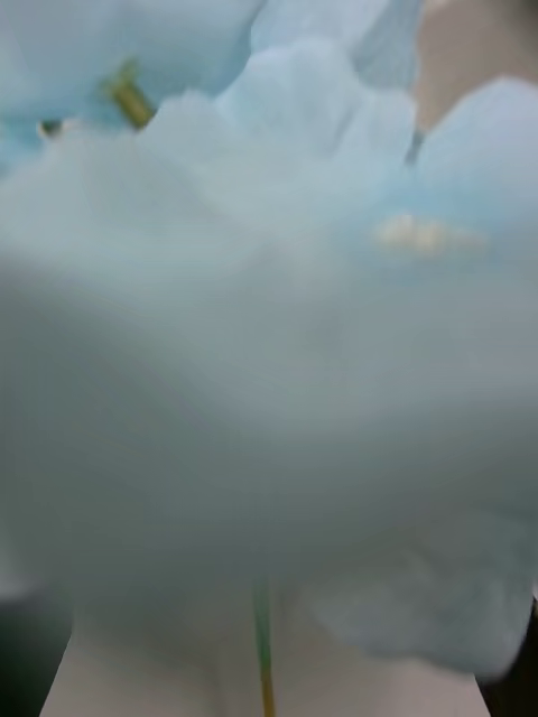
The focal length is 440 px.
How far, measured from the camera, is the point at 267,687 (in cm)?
12.7

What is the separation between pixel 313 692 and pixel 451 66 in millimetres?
206

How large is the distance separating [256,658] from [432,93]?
0.188m

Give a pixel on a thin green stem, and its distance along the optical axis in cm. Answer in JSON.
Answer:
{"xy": [265, 661], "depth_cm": 12.8}

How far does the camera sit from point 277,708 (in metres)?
0.127

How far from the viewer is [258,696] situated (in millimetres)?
127

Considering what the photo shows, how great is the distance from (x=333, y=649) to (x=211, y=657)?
0.036 m

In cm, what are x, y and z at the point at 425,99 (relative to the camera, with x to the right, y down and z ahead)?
(5.3, -8.8, 14.6)

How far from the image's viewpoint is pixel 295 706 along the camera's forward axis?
12.8cm

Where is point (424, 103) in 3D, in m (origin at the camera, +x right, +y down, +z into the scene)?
(0.053, -0.086, 0.146)

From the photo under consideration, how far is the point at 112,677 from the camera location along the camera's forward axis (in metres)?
0.122

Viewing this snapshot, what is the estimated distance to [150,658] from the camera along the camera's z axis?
4.86 inches

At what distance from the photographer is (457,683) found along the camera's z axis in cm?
13.5

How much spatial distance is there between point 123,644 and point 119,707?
17mm

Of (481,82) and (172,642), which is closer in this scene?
(172,642)

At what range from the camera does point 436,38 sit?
149 mm
